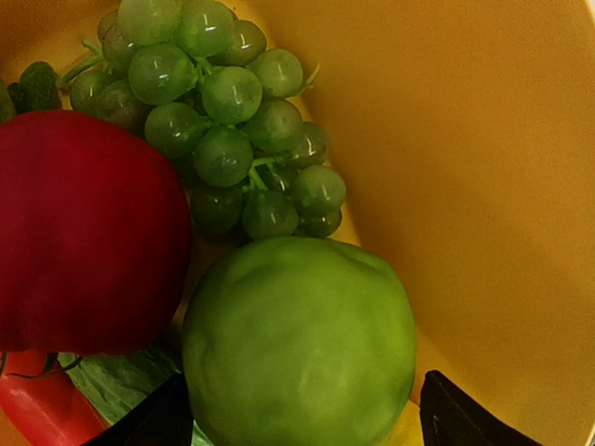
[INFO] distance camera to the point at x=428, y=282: 99 millimeters
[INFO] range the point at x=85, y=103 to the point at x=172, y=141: 41 millimeters
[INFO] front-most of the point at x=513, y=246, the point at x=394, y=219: the point at x=513, y=246
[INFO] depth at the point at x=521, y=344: 68 millimeters
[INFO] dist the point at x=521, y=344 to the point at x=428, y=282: 38 millimeters
